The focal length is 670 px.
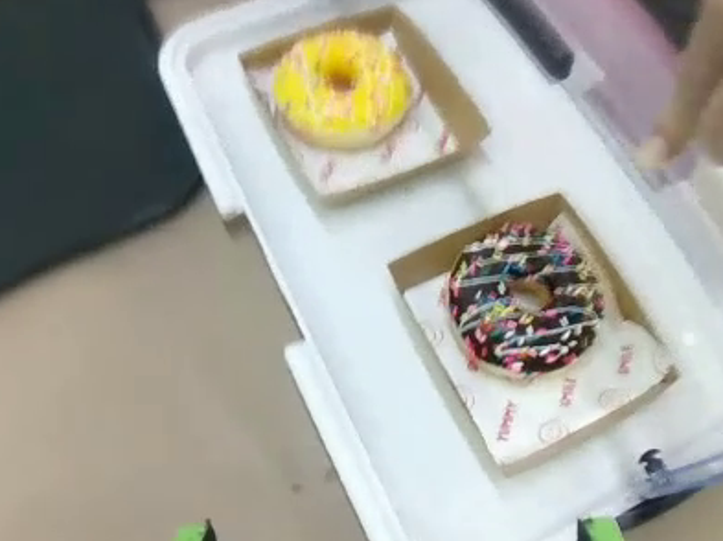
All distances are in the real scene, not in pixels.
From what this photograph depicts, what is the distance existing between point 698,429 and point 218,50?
43.1 cm

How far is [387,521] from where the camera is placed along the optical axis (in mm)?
325

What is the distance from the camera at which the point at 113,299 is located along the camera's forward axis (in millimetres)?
403

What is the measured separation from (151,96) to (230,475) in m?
0.291

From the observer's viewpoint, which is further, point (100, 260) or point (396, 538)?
point (100, 260)

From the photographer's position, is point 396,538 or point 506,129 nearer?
point 396,538

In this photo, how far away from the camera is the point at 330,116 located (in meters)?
0.428

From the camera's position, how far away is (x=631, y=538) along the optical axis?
1.135 feet

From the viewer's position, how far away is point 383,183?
1.390ft

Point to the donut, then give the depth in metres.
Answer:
(521,299), 0.368 metres

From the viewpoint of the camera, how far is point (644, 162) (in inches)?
9.44

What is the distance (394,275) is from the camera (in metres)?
0.386

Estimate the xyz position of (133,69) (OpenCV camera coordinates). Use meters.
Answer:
(-0.181, -0.163, 0.492)

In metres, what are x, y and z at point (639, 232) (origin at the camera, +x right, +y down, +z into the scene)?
(0.192, -0.029, 0.431)

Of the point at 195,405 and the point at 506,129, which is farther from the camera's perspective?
the point at 506,129

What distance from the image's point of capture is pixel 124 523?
1.118ft

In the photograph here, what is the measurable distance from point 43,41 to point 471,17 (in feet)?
1.201

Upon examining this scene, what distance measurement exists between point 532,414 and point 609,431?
0.050 m
